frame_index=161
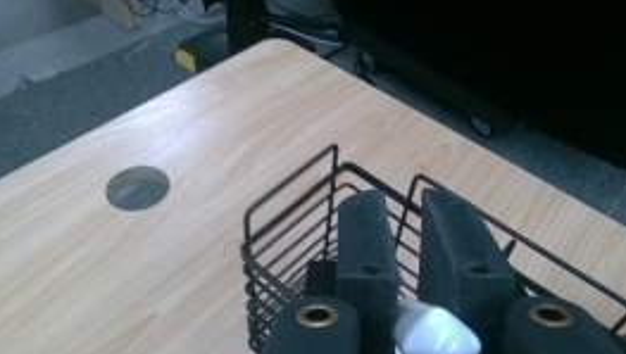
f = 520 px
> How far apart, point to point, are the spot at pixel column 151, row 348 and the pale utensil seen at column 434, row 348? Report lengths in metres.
0.302m
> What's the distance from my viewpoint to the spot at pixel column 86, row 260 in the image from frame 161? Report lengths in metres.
0.382m
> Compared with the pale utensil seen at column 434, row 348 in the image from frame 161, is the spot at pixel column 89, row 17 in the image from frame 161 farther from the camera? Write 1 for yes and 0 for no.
1
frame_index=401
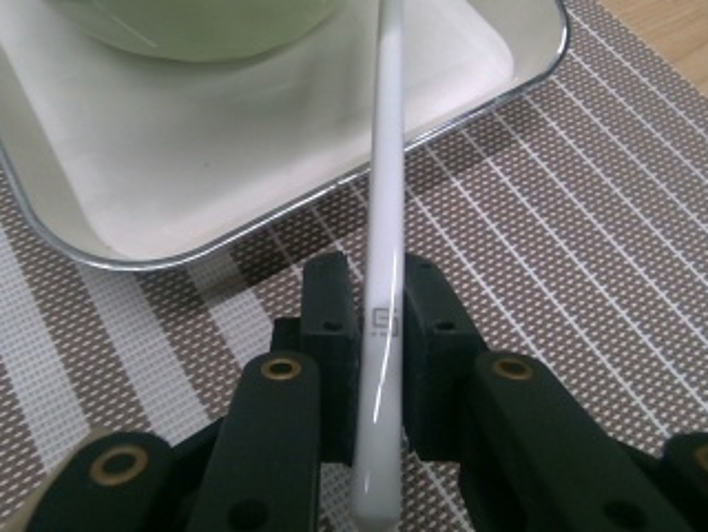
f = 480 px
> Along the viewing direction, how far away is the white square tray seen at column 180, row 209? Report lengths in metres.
0.119m
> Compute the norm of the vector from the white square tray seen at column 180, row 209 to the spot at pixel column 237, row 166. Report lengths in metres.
0.019m
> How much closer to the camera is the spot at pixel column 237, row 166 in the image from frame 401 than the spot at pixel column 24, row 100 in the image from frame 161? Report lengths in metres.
1.295m
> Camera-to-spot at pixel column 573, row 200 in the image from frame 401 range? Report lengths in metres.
0.138m
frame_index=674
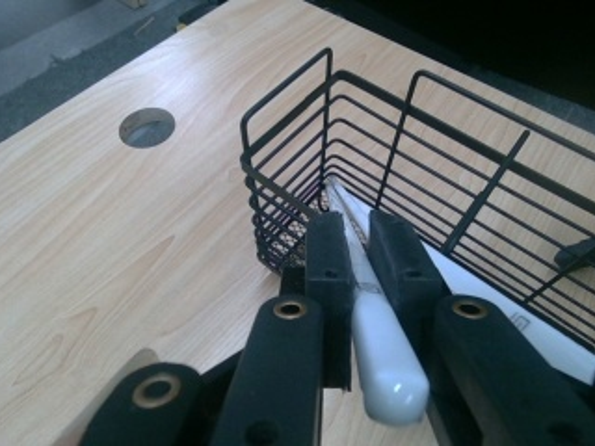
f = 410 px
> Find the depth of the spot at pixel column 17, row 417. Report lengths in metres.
0.245m
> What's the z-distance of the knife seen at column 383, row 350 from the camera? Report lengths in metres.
0.069m
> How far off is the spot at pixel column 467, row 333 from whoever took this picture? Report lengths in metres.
0.064m
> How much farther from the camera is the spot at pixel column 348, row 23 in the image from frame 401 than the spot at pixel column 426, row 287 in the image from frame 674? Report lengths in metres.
0.074m
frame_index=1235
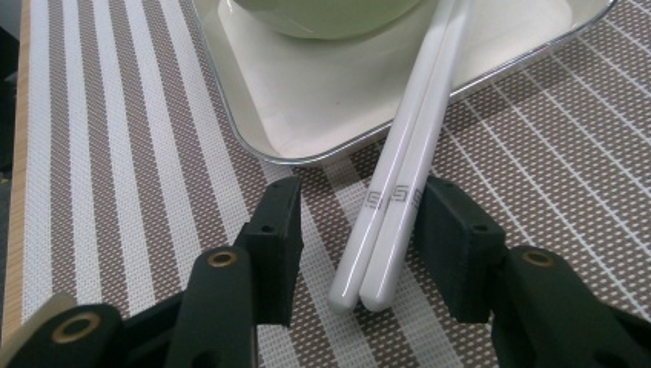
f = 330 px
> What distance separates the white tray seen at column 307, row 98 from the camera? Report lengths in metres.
0.144m
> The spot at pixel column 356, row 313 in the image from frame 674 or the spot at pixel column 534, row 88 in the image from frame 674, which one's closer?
the spot at pixel column 356, row 313 in the image from frame 674
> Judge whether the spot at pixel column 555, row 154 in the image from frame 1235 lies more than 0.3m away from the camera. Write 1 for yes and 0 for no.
0
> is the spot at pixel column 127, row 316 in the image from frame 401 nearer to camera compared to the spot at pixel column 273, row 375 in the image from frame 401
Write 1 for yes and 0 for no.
0
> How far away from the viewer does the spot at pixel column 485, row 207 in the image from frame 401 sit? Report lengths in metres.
0.133m
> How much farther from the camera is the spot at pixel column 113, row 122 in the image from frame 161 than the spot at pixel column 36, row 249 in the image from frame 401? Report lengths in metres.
0.374m
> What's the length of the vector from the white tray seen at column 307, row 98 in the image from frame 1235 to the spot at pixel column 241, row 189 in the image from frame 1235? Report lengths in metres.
0.048m
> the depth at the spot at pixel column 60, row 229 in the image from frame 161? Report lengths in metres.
0.400m
